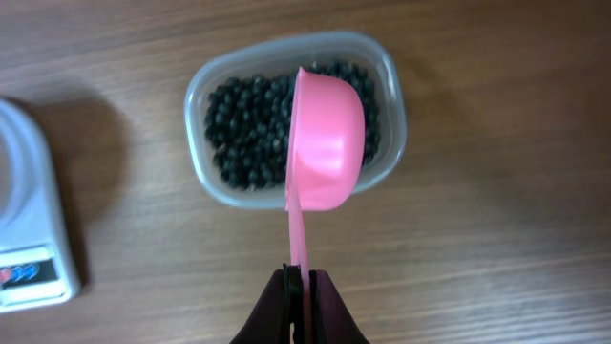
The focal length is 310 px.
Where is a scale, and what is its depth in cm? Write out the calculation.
Location: (39, 278)
Opposite edges: (40, 132), (40, 306)
Span in the image = 306 - 132 = 174 px
Real span ≈ 17.3 cm
Depth = focal length × real span / span in the image = 310 × 17.3 / 174 = 30.8 cm
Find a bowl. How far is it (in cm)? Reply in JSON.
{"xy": [270, 58], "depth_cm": 23.6}
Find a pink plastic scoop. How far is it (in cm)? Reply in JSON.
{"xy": [327, 119], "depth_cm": 12.1}
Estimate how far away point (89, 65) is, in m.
0.311
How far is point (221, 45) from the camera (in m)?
0.302
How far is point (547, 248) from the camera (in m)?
0.290
